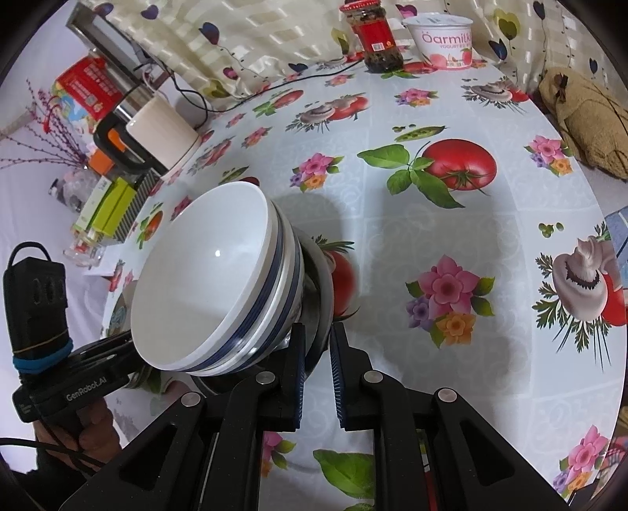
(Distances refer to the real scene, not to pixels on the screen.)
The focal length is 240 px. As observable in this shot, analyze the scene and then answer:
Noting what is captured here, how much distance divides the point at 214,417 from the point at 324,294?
0.271 feet

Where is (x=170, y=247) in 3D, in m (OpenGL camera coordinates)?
(-0.100, 0.014, -0.147)

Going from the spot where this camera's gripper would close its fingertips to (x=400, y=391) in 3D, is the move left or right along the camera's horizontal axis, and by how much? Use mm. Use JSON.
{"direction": "right", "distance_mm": 27}

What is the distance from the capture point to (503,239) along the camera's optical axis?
0.412ft

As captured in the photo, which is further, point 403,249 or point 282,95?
point 282,95

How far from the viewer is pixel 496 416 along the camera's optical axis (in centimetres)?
8.7

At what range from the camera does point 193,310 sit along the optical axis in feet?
0.48

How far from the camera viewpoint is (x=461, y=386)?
10.6 centimetres

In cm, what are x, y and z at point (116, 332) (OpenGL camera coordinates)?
(-29.1, -9.7, -25.9)

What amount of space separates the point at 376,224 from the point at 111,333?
1.270 ft

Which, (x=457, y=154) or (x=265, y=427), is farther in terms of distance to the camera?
(x=457, y=154)

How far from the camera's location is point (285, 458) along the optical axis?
129mm

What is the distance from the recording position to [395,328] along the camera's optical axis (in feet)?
0.46

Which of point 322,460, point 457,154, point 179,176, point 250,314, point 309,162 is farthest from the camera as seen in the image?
point 179,176

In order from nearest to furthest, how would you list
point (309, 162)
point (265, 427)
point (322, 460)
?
point (265, 427) < point (322, 460) < point (309, 162)

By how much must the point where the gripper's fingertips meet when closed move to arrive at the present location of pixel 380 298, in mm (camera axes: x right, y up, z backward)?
(42, 16, -23)

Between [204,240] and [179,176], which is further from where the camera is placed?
[179,176]

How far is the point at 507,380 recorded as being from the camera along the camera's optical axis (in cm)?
9.3

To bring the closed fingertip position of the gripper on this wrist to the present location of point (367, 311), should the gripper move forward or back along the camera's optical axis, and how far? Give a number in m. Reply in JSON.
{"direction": "forward", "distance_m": 0.023}

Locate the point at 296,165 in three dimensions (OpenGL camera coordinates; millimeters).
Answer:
(-18, 113, -252)

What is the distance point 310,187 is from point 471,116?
194 mm

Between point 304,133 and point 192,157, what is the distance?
324 mm

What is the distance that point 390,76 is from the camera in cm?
27.2

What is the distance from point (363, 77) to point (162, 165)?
1.493ft

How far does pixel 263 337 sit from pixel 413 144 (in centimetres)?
20.8

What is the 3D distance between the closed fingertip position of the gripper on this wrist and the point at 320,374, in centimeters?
3.9

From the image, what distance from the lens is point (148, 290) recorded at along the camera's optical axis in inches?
5.23
